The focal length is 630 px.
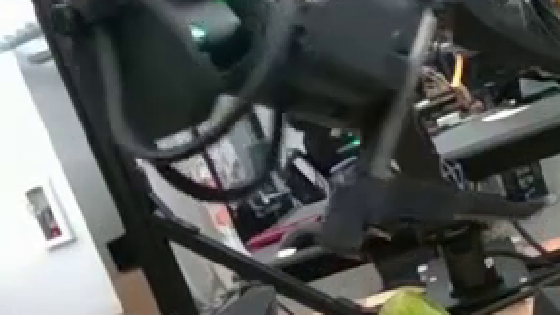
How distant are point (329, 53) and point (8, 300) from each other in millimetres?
5125

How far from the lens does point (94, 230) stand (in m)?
4.866

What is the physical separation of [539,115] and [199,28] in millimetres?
970

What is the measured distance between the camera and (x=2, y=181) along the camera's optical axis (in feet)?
15.716

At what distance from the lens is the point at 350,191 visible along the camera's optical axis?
1.043 ft

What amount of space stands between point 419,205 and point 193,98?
125 mm

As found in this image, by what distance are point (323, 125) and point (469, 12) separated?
97 mm

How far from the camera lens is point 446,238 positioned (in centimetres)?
74.4

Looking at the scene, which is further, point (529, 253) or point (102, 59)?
point (529, 253)

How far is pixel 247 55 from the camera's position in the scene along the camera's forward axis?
317 millimetres

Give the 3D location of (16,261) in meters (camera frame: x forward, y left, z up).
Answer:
(4.844, 1.924, -0.777)

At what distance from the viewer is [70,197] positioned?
4.838 metres

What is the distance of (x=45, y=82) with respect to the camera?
15.780 feet

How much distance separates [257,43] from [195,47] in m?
0.048

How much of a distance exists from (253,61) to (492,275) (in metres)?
0.525

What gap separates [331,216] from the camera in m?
0.319

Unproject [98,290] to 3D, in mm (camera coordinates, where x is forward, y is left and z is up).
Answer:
(4923, 1369, -1022)

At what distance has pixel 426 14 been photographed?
0.334 m

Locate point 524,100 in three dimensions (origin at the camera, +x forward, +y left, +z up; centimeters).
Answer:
(131.1, -52.5, 12.4)

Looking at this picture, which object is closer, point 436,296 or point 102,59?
point 102,59
